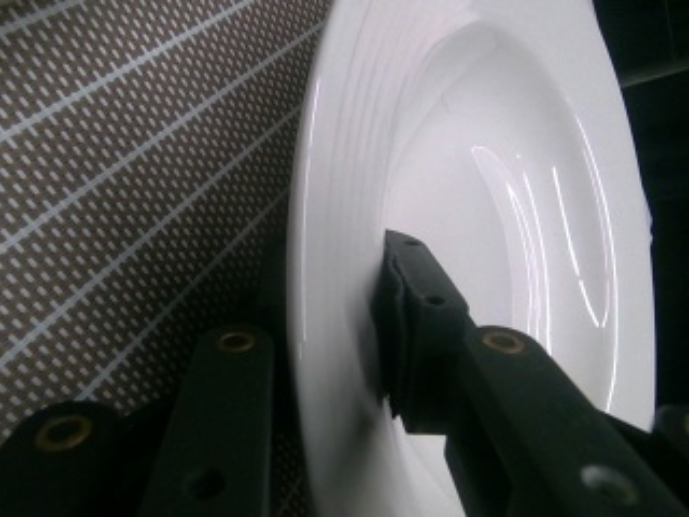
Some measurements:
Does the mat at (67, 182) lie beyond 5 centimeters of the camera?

Yes.

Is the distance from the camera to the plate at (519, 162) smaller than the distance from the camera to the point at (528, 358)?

No.

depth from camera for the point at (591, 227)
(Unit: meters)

0.192 meters.

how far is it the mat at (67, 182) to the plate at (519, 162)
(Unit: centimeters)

15.1 centimeters.

